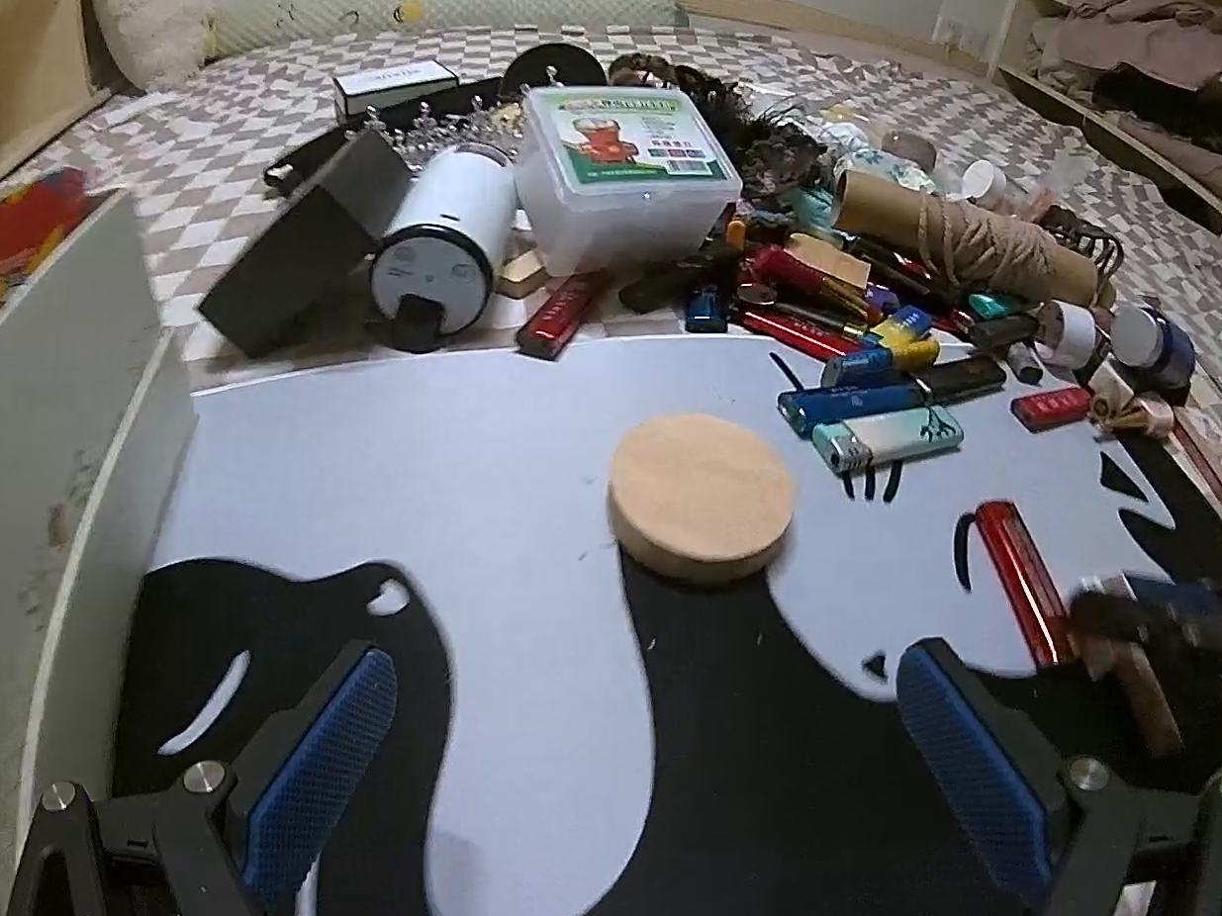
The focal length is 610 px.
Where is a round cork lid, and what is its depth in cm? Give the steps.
Pixel: (703, 495)
Endpoints: (608, 477), (791, 519)
Apparent span = √((791 - 608)² + (519 - 477)²) = 188 px
Physical span ≈ 6.6 cm
Depth = focal length · physical span / apparent span = 610 · 6.6 / 188 = 21.4 cm
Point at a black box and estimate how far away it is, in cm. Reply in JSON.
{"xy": [303, 253], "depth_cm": 23.1}
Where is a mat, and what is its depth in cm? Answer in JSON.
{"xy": [413, 446], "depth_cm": 23.3}
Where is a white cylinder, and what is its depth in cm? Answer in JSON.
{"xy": [442, 239], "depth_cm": 24.8}
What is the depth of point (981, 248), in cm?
32.7
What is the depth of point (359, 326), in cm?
28.2
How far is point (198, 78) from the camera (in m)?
0.620
